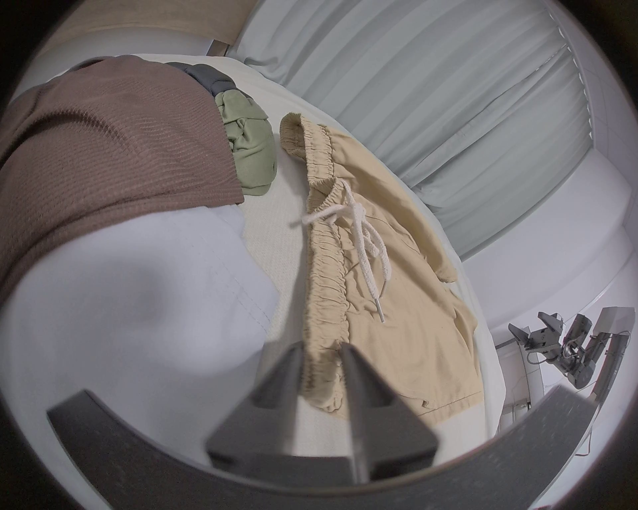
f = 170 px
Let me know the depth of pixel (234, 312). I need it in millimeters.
70 millimeters

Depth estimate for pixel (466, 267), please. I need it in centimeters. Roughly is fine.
162 centimeters

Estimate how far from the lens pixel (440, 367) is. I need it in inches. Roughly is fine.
6 inches

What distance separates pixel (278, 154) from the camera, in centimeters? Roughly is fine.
20 centimeters

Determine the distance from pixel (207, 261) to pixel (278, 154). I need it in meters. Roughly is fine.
0.19 meters

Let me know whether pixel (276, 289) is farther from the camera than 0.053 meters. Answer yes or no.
yes

